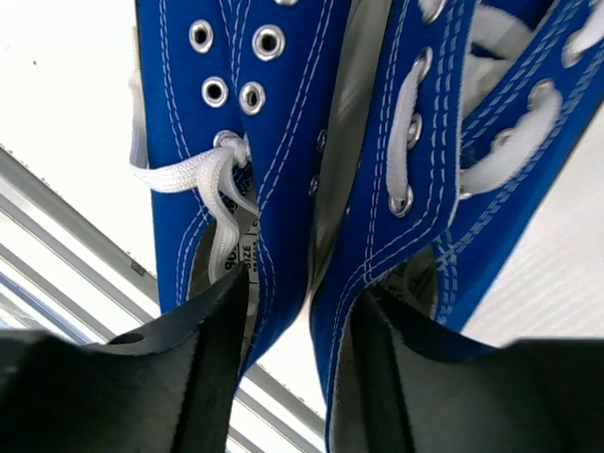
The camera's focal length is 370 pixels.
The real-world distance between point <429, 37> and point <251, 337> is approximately 106mm.
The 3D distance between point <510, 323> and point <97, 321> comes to 234mm.
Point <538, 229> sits 163mm from the camera.
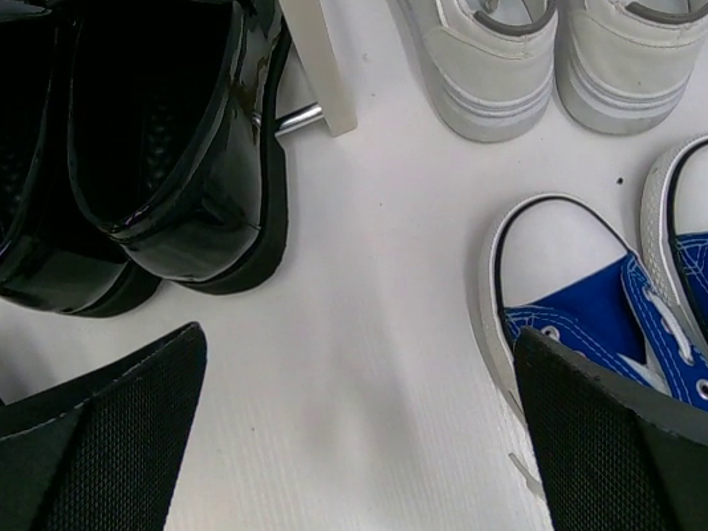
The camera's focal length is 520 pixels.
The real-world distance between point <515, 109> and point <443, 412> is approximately 176mm.
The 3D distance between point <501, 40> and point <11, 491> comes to 259mm.
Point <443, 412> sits 290mm from the camera.
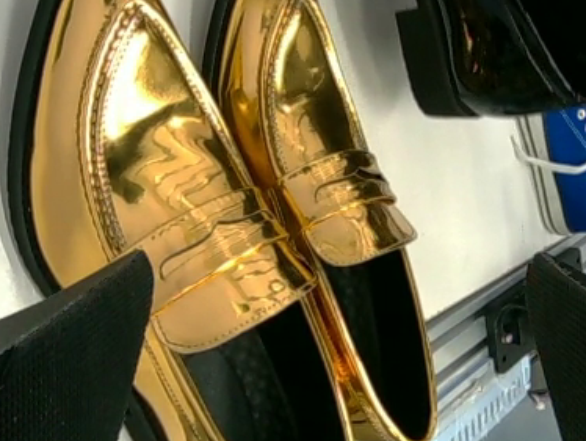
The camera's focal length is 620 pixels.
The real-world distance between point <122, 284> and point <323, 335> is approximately 191mm.
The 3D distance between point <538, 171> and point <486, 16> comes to 317mm.
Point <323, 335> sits 309mm from the camera.
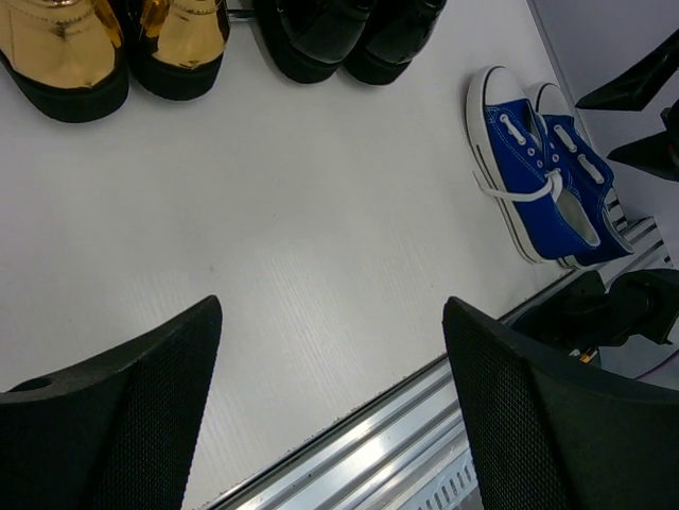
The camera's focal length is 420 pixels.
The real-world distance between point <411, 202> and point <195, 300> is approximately 246mm.
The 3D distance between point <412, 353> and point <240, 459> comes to 189mm.
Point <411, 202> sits 454mm from the camera.
